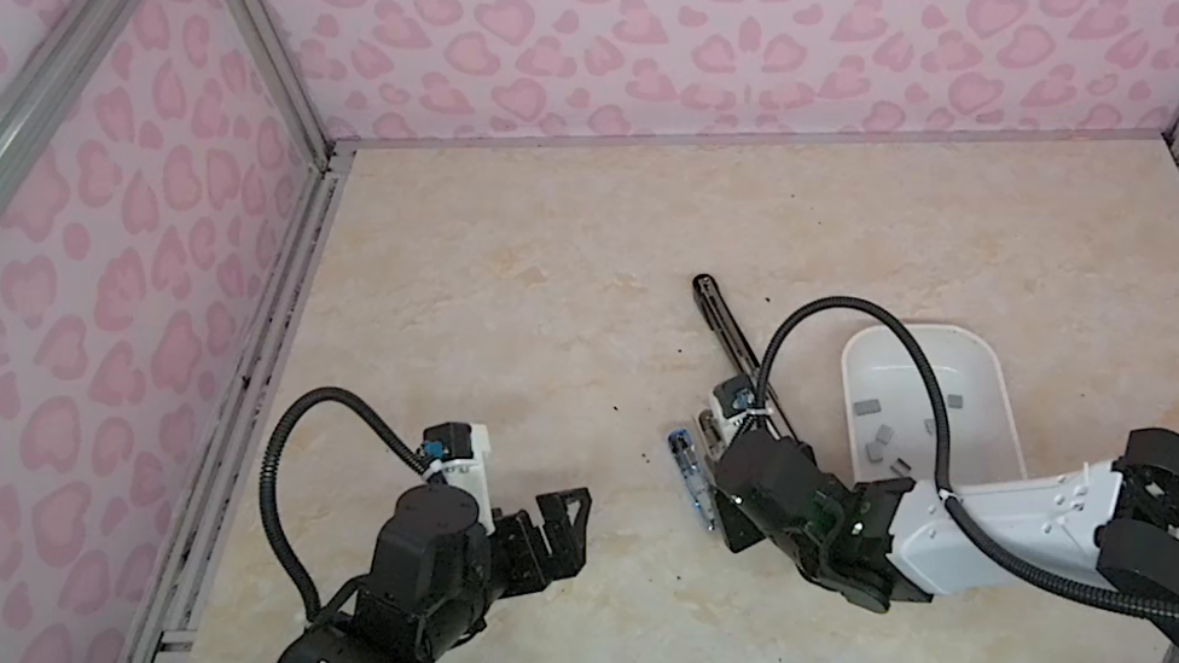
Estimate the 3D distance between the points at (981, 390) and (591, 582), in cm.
45.1
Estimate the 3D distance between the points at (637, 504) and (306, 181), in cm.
68.6
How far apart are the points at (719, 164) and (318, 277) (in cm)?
52.4
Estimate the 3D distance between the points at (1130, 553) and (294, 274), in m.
0.992
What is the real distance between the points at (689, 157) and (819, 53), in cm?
22.0
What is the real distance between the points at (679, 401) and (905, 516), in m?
0.389
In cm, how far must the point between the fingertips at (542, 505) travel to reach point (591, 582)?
10.7
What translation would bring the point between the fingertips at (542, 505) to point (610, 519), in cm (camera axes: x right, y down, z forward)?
5.2, 4.3, 8.9
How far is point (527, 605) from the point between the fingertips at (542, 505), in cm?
11.2
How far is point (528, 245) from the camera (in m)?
1.125
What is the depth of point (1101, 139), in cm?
123.8
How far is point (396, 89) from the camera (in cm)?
120.7
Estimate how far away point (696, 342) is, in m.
1.033
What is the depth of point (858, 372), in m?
0.951
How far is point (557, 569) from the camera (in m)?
0.726
